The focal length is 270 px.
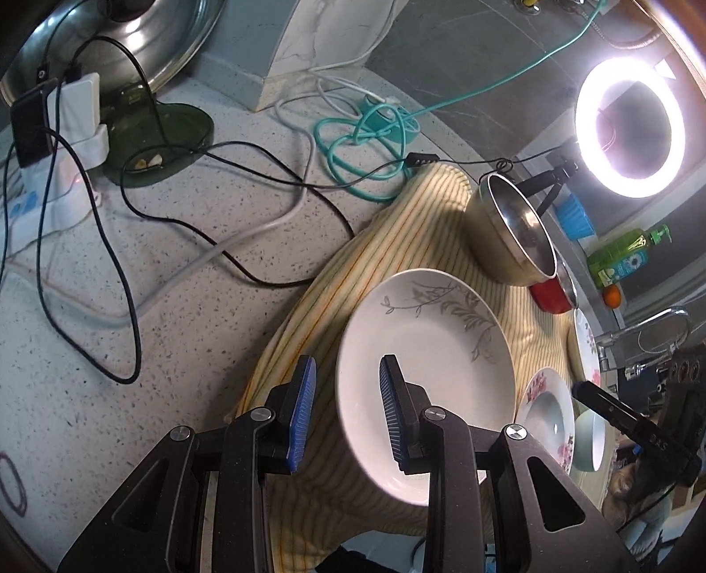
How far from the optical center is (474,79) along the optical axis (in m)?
0.36

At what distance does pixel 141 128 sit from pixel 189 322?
228mm

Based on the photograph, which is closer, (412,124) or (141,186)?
(141,186)

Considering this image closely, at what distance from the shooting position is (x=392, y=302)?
201mm

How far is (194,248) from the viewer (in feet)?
0.61

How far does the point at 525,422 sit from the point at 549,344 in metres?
0.15

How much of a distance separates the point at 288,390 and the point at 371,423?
9.8 centimetres

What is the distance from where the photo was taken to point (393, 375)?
0.10 metres

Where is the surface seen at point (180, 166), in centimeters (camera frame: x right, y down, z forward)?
(-16.5, -11.7, 20.6)

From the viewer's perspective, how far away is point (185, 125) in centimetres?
21.7

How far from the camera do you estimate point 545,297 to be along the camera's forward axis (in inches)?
12.71

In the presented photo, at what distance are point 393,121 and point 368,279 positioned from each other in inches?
11.89

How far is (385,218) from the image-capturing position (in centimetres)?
25.8

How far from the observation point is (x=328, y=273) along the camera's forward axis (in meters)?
0.21

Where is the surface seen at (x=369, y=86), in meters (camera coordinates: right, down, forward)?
(0.035, -0.413, 0.450)

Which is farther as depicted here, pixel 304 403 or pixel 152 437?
pixel 152 437

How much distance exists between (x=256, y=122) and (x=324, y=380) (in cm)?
30.6

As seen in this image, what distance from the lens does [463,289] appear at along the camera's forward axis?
0.22 metres

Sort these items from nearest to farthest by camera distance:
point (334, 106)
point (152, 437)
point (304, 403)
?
point (304, 403) → point (152, 437) → point (334, 106)

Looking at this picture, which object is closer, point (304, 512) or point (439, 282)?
point (304, 512)

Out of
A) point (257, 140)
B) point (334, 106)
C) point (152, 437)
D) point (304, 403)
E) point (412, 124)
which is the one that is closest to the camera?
point (304, 403)

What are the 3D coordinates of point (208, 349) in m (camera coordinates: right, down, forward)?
(-0.099, 0.043, 0.165)

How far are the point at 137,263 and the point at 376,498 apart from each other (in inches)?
9.68
